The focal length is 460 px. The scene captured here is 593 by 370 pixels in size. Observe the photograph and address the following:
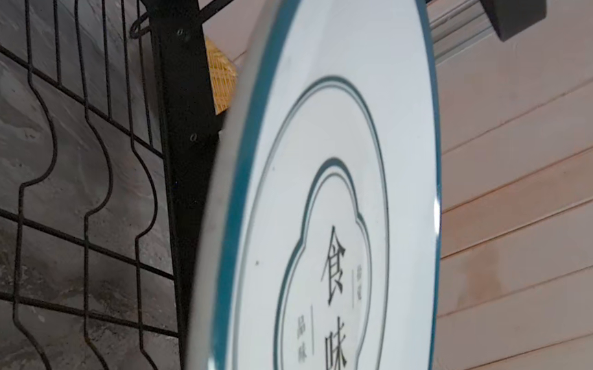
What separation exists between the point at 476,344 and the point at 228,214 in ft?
1.889

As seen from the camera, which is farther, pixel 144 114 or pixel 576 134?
pixel 576 134

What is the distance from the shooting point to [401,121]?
0.600ft

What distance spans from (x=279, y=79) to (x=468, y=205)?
0.585 meters

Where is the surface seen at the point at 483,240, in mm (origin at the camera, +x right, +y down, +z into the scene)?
(235, 70, 602)

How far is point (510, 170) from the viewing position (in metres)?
0.615

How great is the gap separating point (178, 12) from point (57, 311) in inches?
9.71

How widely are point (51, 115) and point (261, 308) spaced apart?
0.236 metres

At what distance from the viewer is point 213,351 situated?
6.2cm

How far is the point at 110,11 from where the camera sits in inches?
14.88

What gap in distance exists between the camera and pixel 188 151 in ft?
1.047

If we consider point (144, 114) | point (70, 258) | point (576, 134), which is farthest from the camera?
point (576, 134)

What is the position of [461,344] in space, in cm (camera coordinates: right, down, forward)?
(20.6, 19.0, 57.1)

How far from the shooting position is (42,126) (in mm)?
269

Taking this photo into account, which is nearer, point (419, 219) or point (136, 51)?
point (419, 219)

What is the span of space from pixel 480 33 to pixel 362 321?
1.951 ft

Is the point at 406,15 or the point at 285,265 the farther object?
the point at 406,15

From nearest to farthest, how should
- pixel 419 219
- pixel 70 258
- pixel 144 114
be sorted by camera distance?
pixel 419 219, pixel 70 258, pixel 144 114

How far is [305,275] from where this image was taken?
12.5 cm

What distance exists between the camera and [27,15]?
0.968 feet

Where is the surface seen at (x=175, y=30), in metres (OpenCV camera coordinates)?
(-0.096, -0.108, 0.380)

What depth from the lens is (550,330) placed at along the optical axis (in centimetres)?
53.5

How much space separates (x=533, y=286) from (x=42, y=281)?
0.535 m
